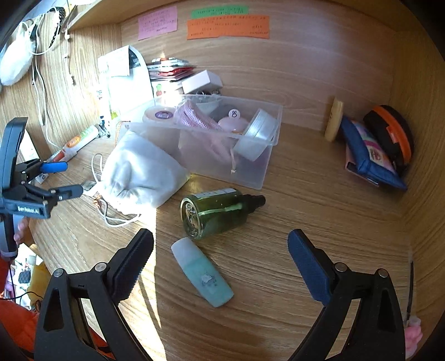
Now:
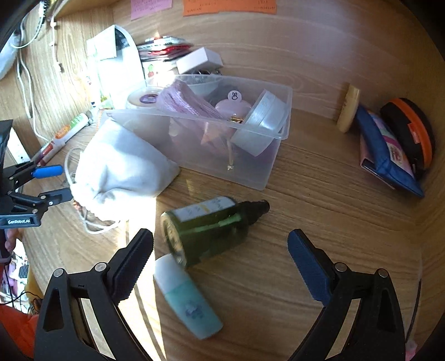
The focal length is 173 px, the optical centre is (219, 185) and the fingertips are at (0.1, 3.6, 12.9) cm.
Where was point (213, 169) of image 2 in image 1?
[219, 174]
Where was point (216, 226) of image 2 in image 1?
[223, 211]
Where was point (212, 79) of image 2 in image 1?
[214, 98]
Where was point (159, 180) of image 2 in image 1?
[174, 182]
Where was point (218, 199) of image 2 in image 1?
[225, 189]
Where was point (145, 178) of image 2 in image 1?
[163, 179]
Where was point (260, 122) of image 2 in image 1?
[256, 133]
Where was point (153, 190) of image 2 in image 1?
[170, 190]
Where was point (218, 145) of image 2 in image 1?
[222, 153]
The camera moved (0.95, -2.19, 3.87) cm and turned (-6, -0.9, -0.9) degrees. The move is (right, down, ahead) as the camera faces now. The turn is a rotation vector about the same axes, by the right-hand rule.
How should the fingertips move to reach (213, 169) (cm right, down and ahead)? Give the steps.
Match in image 1: (219, 174)
Lens distortion: too large to triangulate
Estimated depth ≈ 18.6 cm
Right of the camera = (x − centre x) × depth ÷ focal length = (213 − 219) × 18.6 ÷ 173 = -0.6 cm
Down from the camera = (y − centre y) × depth ÷ focal length = (169 − 185) × 18.6 ÷ 173 = -1.7 cm
Offset = (right, down, depth) − fingertips = (-0.6, -1.7, 18.6) − (0.1, 3.6, 12.9) = (-0.7, -5.3, 5.7) cm
Would the fingertips close on that exact spot? no
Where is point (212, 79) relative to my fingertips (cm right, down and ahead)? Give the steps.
Match in image 1: (214, 98)
Lens distortion: too large to triangulate
Estimated depth ≈ 25.0 cm
Right of the camera ≈ -1.2 cm
Down from the camera ≈ -17.9 cm
Offset = (right, down, depth) − fingertips = (-1.2, -17.9, 25.0) − (0.1, 3.6, 12.9) = (-1.3, -21.5, 12.1) cm
Would the fingertips close on that exact spot? no
